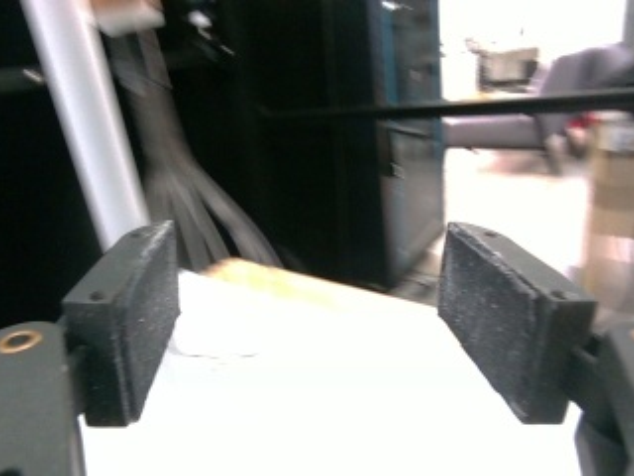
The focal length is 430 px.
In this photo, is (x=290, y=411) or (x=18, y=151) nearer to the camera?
(x=290, y=411)

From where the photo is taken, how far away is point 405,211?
1.79m

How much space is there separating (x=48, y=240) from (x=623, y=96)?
1363 millimetres

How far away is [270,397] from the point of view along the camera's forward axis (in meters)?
0.40

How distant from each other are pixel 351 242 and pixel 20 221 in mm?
1083

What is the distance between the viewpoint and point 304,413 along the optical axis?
0.38 meters

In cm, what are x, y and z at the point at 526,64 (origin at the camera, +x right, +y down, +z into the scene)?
(150.0, -125.1, 320.7)

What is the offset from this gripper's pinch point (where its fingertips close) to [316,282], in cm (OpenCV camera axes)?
(-0.3, 5.8, 51.1)

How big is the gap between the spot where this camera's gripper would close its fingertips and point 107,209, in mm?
113

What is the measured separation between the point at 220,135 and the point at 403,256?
87.3cm

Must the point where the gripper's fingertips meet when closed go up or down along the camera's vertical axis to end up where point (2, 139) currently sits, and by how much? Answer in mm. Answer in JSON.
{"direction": "up", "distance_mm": 245}

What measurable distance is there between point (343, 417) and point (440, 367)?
0.11 meters

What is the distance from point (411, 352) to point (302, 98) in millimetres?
1165

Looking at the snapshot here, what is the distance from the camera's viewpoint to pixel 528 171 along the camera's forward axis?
3154 mm

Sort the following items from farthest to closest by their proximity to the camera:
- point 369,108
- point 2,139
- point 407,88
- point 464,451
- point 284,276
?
point 407,88 > point 369,108 > point 2,139 > point 284,276 > point 464,451

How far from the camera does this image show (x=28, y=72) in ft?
3.25

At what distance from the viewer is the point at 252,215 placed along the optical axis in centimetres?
162.8

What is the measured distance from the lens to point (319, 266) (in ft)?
5.68

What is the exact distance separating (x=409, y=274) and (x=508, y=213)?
0.93 metres

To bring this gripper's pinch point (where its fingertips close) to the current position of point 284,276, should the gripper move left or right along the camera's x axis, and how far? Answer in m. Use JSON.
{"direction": "left", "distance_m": 0.051}

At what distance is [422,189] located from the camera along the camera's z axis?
6.317ft

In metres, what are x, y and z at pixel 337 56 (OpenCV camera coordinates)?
(0.064, -0.579, 1.380)

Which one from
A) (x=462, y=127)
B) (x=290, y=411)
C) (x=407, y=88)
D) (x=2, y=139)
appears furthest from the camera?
(x=462, y=127)

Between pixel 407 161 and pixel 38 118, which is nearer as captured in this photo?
pixel 38 118

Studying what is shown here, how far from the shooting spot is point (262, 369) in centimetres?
44.3

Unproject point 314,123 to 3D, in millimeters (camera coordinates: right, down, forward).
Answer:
(-12, -367, 1391)

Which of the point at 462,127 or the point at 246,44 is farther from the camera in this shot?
the point at 462,127
